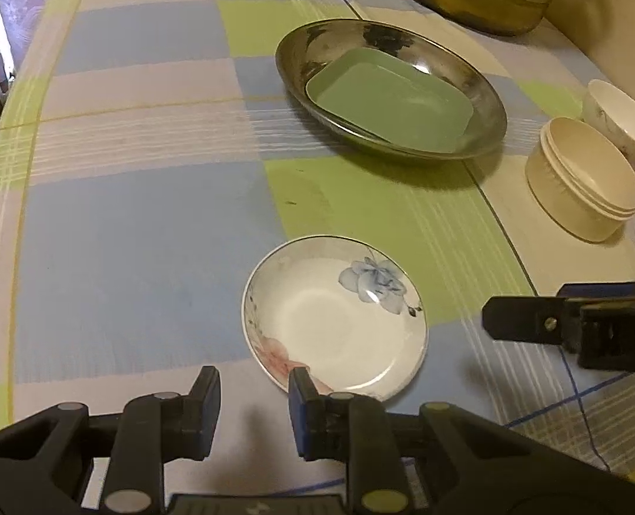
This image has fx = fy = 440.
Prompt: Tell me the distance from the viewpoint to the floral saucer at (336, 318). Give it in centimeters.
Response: 25.4 centimeters or so.

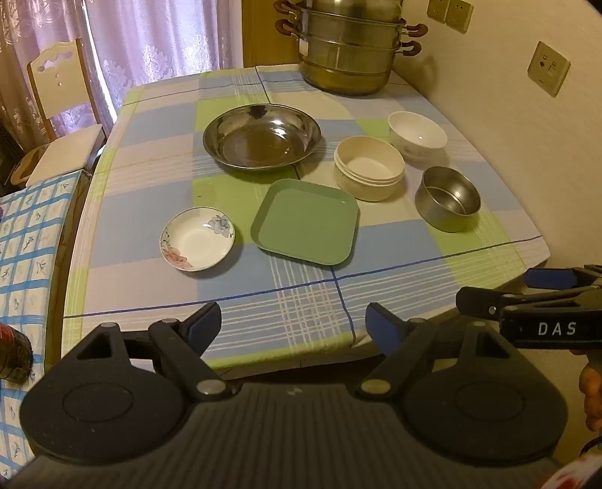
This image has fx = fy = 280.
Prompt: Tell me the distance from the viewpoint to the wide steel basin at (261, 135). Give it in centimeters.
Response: 52.3 centimeters or so.

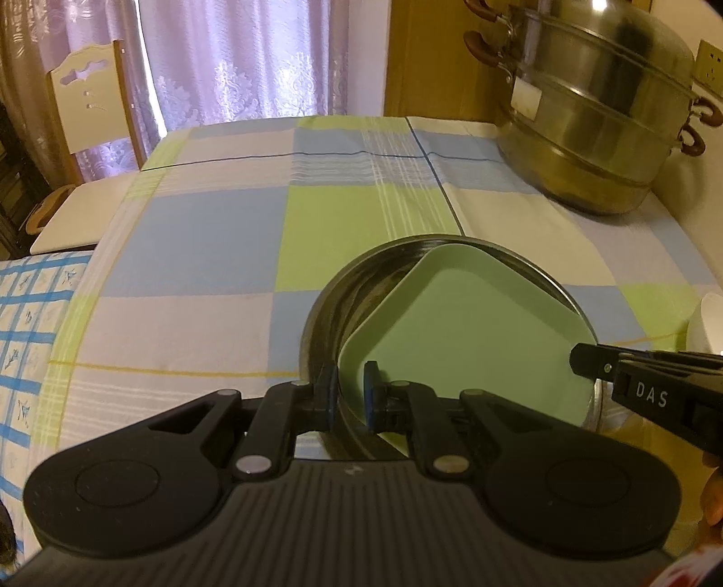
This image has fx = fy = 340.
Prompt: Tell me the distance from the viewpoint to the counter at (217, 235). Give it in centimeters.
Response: 30.7 centimeters or so.

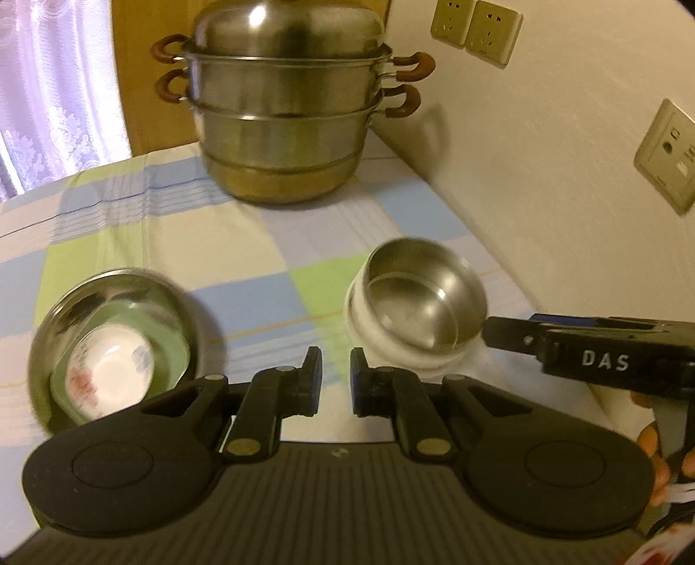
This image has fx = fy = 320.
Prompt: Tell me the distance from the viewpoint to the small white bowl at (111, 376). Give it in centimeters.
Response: 25.9 centimeters or so.

